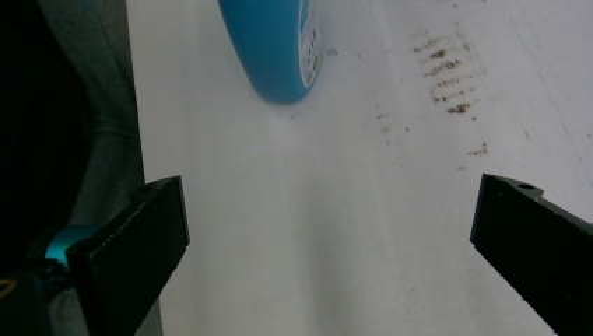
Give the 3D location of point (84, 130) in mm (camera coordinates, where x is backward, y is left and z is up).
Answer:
(-303, 212, 37)

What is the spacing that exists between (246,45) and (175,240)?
113mm

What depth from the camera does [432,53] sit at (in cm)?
22.7

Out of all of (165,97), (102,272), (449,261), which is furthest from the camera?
(165,97)

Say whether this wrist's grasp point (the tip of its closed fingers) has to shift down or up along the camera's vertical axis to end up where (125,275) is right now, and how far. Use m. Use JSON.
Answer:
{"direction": "down", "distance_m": 0.018}

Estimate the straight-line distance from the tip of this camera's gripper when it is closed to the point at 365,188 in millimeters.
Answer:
106

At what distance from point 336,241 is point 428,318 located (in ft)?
0.240

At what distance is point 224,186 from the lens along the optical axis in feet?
0.729

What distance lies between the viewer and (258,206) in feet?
0.709

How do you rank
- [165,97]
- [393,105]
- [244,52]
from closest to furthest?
[244,52]
[393,105]
[165,97]

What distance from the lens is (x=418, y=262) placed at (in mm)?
196

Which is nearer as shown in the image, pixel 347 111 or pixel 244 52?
pixel 244 52

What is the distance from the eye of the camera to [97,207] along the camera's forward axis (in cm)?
29.2

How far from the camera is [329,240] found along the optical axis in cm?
20.5

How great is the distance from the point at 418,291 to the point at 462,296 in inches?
1.04

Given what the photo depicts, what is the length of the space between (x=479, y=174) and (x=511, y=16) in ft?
0.416

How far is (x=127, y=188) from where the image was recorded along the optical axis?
12.26 inches

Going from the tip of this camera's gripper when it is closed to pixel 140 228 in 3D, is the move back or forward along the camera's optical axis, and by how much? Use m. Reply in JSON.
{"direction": "back", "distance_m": 0.038}

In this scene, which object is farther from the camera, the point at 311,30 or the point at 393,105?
the point at 393,105

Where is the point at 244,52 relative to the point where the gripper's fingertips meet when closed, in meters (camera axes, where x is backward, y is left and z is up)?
(-0.058, 0.038, 0.071)

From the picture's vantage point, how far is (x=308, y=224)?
209 millimetres

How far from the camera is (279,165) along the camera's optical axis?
221 millimetres

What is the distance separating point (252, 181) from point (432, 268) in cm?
13.4

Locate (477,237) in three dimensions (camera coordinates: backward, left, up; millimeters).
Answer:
(-98, -59, -23)

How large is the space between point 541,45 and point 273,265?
249 mm

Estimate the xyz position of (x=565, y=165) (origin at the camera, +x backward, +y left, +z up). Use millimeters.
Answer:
(-200, -179, 1)
